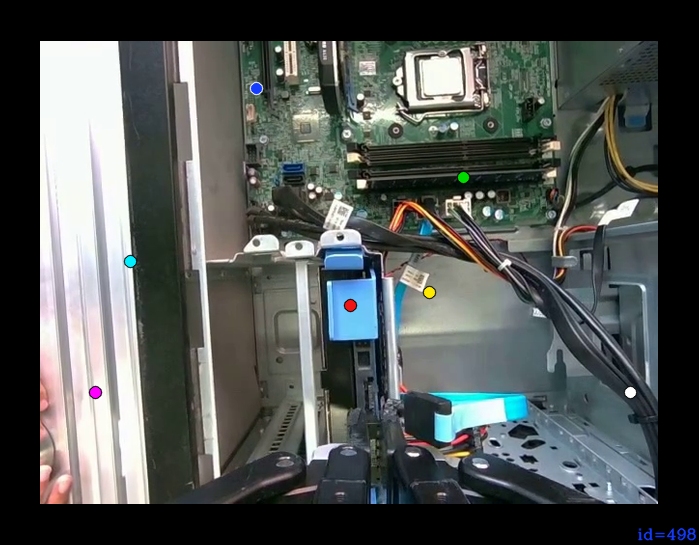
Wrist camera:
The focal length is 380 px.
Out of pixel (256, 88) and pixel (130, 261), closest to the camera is pixel (130, 261).
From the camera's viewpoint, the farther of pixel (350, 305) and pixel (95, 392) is pixel (95, 392).
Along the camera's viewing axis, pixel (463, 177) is 277 millimeters out.
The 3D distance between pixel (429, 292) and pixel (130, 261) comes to 233 millimeters.
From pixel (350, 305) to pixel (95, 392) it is 289 millimeters.
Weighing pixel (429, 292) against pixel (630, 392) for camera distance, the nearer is pixel (630, 392).
